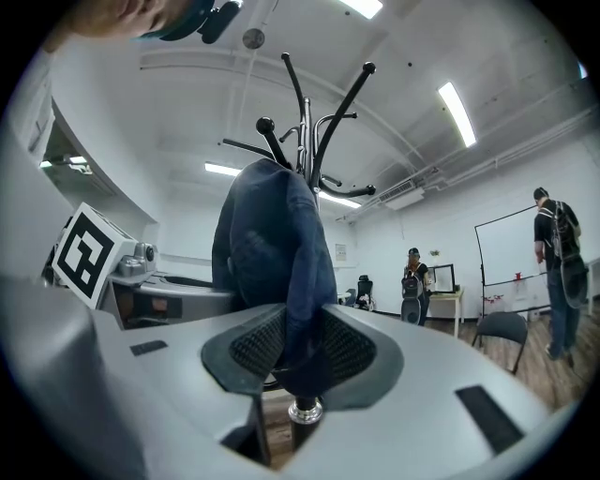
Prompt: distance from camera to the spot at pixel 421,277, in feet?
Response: 5.5

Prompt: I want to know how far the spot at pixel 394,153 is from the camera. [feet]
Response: 7.1

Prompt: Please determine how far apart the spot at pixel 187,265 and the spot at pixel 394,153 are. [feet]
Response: 16.2

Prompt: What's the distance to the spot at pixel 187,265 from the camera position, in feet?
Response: 8.8

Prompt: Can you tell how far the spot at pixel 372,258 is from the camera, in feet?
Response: 13.6

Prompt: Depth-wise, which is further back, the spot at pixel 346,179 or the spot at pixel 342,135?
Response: spot at pixel 346,179

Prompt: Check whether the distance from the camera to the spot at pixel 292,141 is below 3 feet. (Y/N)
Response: N.

